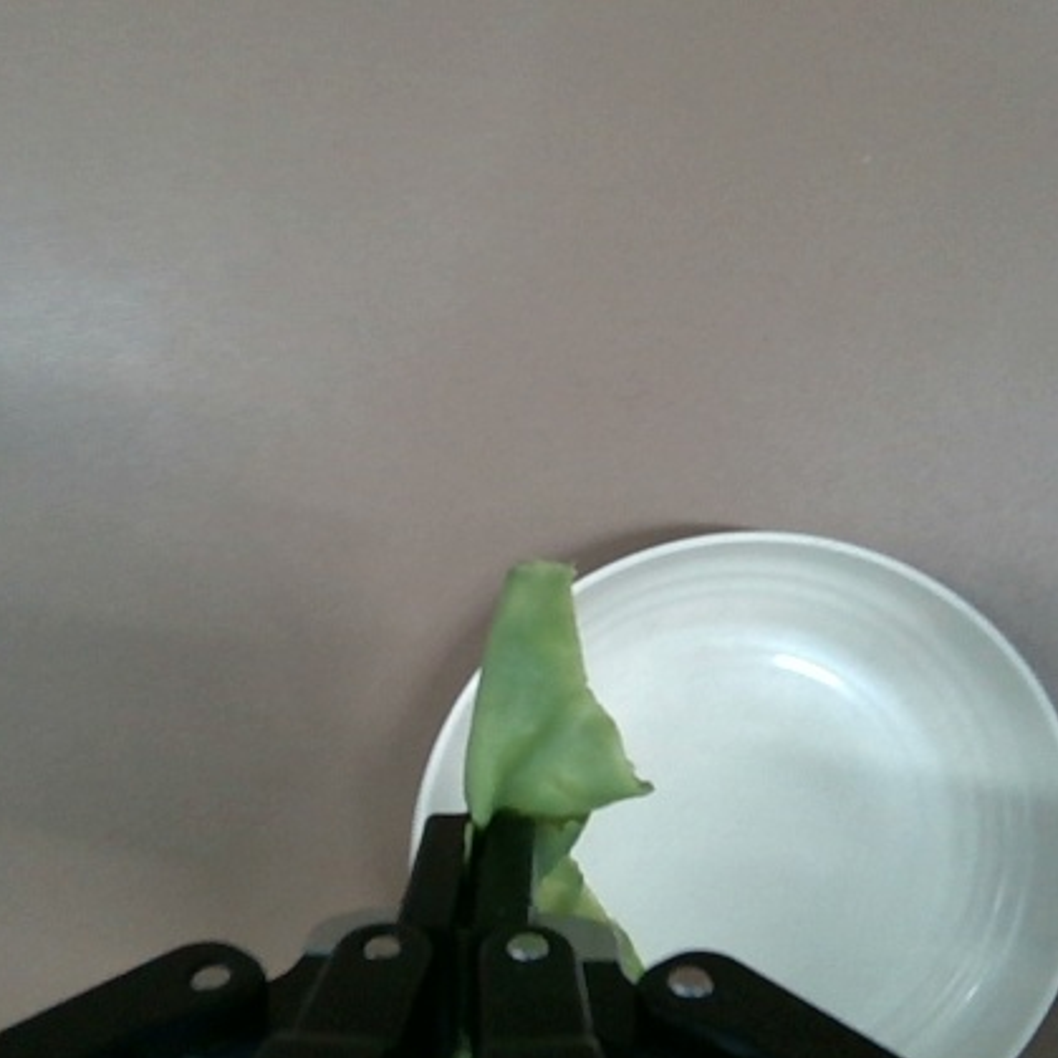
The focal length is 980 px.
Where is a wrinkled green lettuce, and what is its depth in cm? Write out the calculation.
Position in the image: (546, 761)
Opposite edges: (465, 760), (632, 770)
Span in pixels = sqrt((632 - 465)**2 + (770 - 760)**2) = 167 px
Actual span ~ 2.9 cm
Depth = focal length * actual span / span in pixels = 980 * 2.9 / 167 = 17.0 cm
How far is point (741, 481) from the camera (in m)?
0.304
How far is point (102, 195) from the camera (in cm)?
30.1
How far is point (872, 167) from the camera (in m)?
0.299
